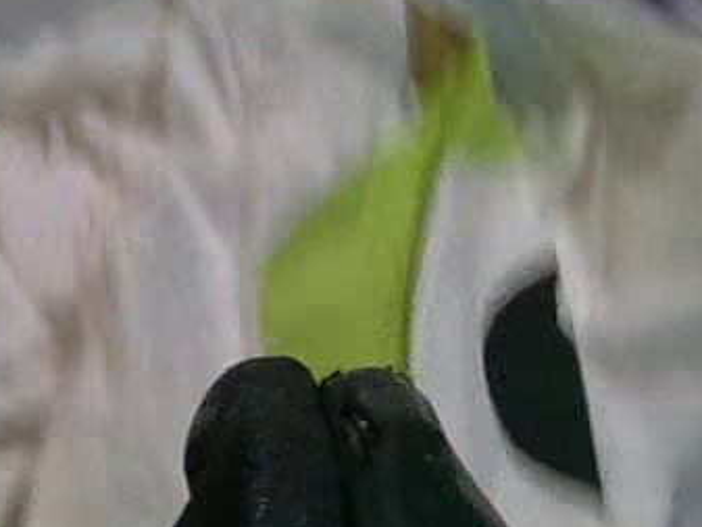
- Which is the more faraway one, the point at (x=523, y=115) or the point at (x=278, y=171)?
- The point at (x=523, y=115).
- How big is the depth gap between the point at (x=421, y=159) and the point at (x=67, y=367)? I need it in inches.
- About 2.0 in.
- What's the camera's distance to the point at (x=430, y=359)? I need it in inches.
- About 8.5 in.
- Distance from the point at (x=278, y=171) to the point at (x=648, y=173)? I need it in inches.
- About 4.3 in.
